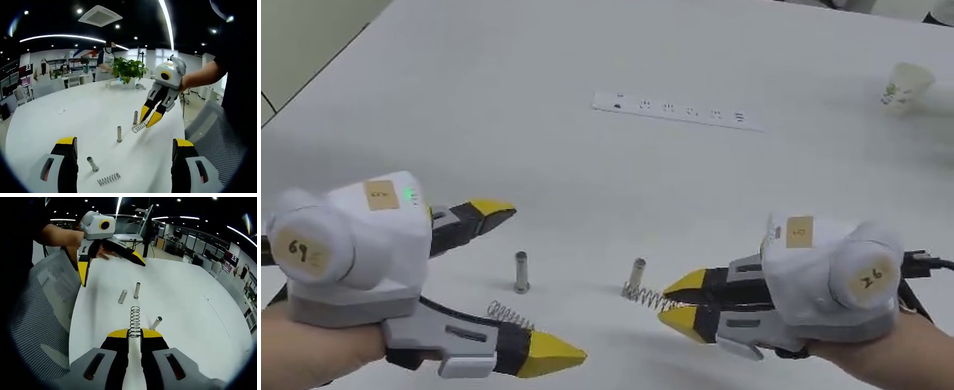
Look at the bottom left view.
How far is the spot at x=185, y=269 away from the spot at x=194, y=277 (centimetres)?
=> 10.8 centimetres
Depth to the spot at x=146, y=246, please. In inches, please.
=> 25.6 inches
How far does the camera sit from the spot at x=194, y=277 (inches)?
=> 20.0 inches
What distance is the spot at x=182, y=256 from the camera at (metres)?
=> 4.273 metres
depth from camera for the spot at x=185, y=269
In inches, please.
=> 23.0 inches
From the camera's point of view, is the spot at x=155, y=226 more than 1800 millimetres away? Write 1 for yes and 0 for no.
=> 1
